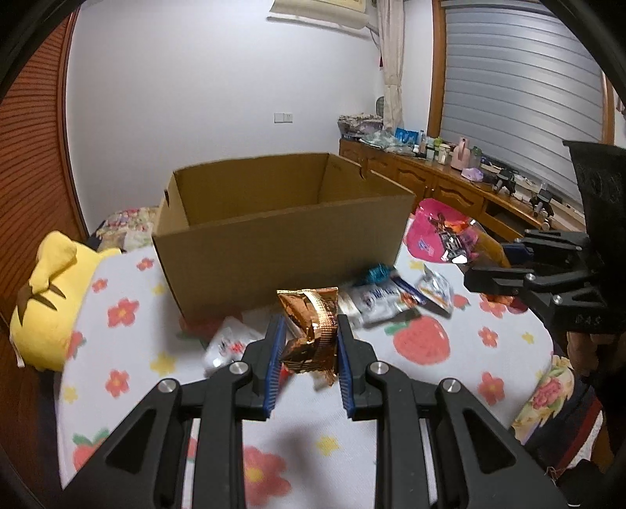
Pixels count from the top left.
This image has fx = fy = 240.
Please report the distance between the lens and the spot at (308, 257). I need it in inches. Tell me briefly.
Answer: The distance from the camera to the spot at (308, 257) is 10.4 in.
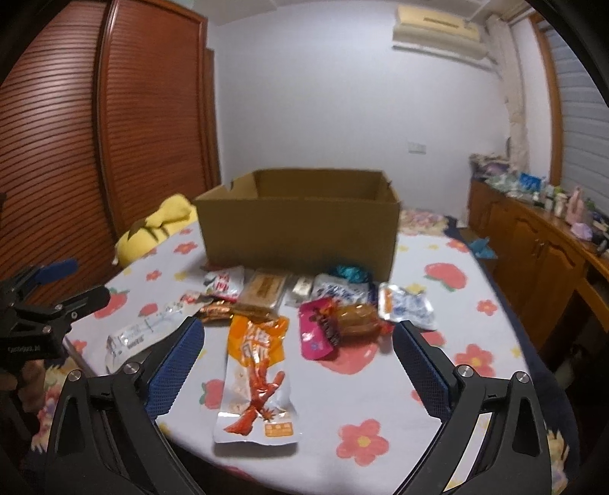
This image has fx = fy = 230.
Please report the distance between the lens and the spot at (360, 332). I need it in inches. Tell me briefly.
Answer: The distance from the camera to the spot at (360, 332) is 9.1 in.
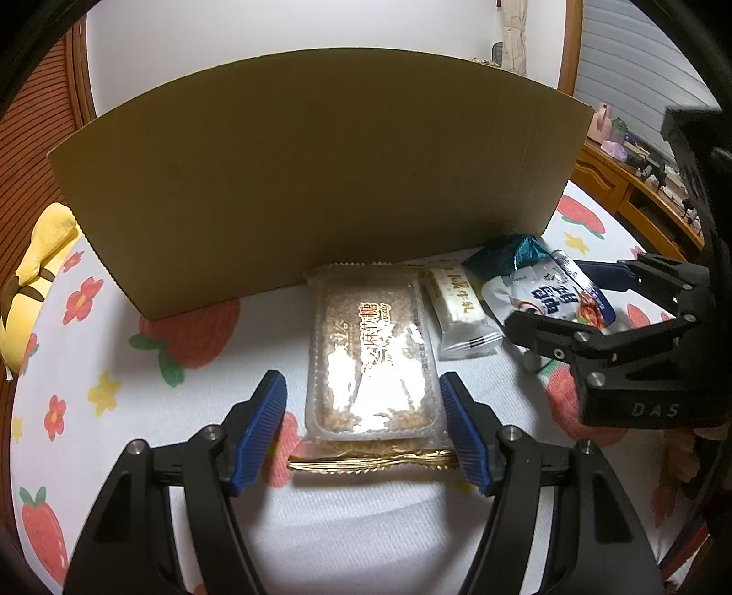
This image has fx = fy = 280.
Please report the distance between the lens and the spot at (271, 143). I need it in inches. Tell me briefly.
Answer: The distance from the camera to the spot at (271, 143) is 3.5 in.
